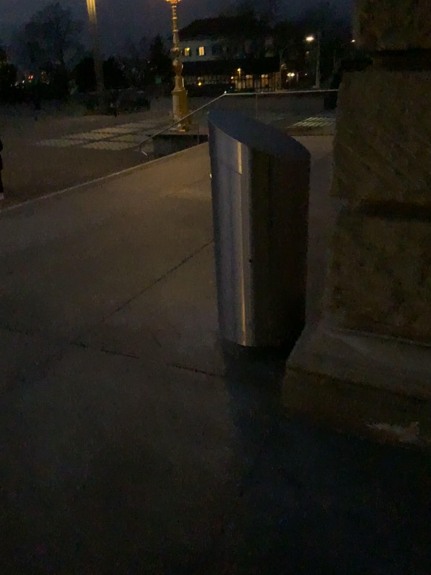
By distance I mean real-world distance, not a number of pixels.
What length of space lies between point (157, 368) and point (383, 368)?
3.85 feet

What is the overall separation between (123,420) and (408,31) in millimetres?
1893

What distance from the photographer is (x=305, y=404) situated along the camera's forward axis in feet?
7.00

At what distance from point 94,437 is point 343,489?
106 cm

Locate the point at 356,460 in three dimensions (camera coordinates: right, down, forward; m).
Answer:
(0.57, 0.72, 1.92)

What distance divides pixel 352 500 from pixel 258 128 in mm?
1677

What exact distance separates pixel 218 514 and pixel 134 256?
271 cm

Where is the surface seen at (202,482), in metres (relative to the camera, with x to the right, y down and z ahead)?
(-0.05, 0.78, 1.84)

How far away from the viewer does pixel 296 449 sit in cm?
198

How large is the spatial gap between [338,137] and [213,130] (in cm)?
73

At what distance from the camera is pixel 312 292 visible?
94.5 inches

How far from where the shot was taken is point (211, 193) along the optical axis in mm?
2371

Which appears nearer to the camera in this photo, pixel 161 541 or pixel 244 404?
pixel 161 541

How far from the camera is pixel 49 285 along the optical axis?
3629 mm

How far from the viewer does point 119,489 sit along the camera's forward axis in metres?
1.83

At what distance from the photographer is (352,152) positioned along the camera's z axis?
176cm

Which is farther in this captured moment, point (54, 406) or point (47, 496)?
point (54, 406)

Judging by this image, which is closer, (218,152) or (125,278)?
(218,152)

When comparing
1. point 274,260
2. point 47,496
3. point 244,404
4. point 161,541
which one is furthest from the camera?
point 274,260

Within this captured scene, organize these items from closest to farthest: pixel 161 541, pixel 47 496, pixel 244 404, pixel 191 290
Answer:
pixel 161 541, pixel 47 496, pixel 244 404, pixel 191 290

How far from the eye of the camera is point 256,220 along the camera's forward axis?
90.1 inches

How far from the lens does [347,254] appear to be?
1924mm

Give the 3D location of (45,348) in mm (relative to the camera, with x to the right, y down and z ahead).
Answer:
(-996, 393, 2805)
